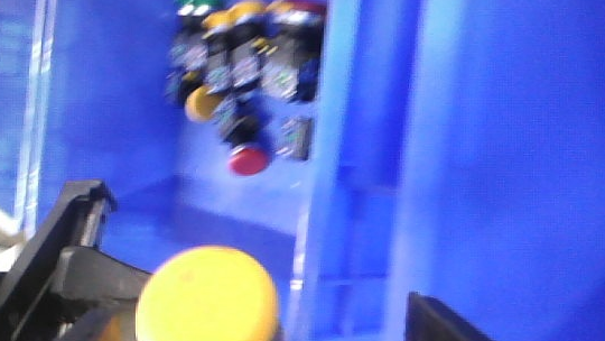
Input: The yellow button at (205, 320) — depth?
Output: The yellow button at (205, 320) sits about 143 millimeters away.
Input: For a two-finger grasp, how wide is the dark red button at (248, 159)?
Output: I'd estimate 36 millimeters.
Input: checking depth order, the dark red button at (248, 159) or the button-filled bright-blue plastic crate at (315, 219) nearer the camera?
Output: Going with the button-filled bright-blue plastic crate.
